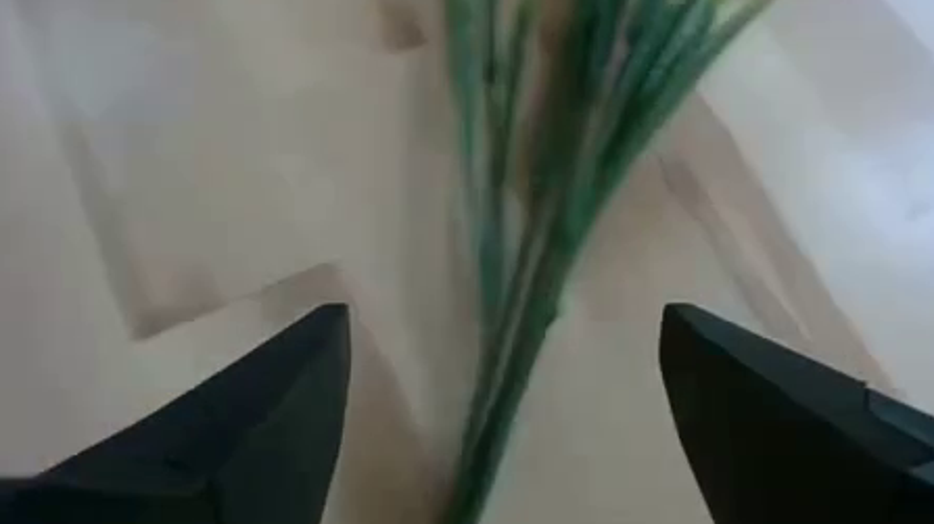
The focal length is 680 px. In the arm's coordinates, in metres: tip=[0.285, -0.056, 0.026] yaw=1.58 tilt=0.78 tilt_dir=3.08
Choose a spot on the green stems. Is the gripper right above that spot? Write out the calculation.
Green stems: at (523, 272)
Spot straight below the gripper: (495, 382)
Offset right in the picture ≈ 0.007 m
Offset up in the picture ≈ 0.024 m
Picture right, in the arm's axes = (cos(yaw), sin(yaw)) = (cos(1.58), sin(1.58)) = (-0.009, 1.000)
Picture up, in the arm's axes = (-sin(yaw), cos(yaw)) = (-1.000, -0.009)
Move = offset right × picture right + offset up × picture up = 0.007 × (-0.009, 1.000) + 0.024 × (-1.000, -0.009) = (-0.024, 0.007) m
New position = tip + move = (0.285, -0.056) + (-0.024, 0.007) = (0.261, -0.049) m
Length of the move = √((-0.024)² + 0.007²) = 0.025 m
Lined up (within 0.02 m)? 0.025 ≥ 0.02, so no
